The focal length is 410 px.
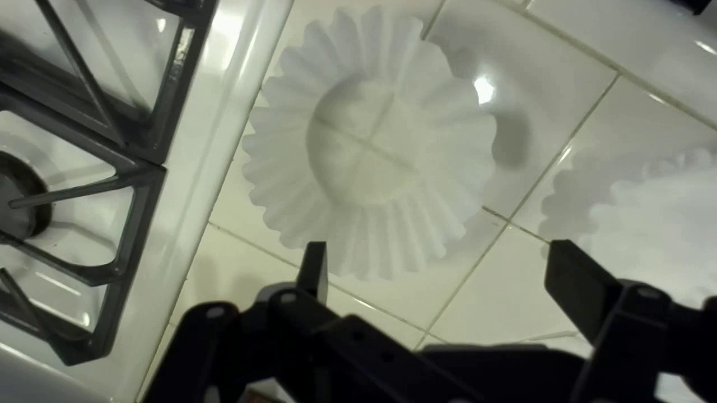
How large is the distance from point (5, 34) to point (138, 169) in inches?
5.17

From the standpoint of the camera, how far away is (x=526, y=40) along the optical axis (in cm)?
24.4

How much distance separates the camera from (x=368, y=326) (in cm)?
9.5

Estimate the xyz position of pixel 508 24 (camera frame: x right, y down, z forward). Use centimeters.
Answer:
(8.6, -10.6, 24.2)

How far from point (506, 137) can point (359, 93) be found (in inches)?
3.92

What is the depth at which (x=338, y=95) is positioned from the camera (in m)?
0.266

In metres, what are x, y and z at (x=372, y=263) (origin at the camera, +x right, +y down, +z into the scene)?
(0.008, 0.044, 0.307)

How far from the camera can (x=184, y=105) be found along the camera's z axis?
294 millimetres

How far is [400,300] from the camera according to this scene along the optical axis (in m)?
0.326

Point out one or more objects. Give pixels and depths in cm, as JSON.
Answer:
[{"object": "white fluted coffee filter", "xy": [370, 145], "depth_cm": 28.0}]

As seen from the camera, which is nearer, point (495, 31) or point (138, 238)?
point (495, 31)

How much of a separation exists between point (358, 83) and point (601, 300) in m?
0.190

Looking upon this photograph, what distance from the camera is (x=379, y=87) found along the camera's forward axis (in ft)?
0.868

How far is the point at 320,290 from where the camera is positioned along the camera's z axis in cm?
13.3

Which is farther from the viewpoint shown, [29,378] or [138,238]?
[29,378]

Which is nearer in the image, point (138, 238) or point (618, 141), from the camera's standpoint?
point (618, 141)

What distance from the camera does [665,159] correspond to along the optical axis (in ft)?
0.846

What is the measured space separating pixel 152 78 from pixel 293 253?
171 millimetres
